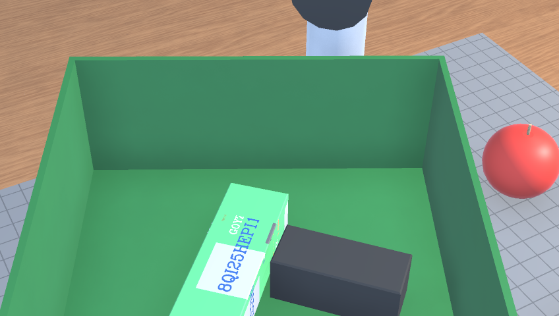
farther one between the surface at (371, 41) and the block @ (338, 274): the surface at (371, 41)
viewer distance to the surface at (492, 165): 29 inches
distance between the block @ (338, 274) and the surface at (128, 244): 7 inches
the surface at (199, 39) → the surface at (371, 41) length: 16 inches
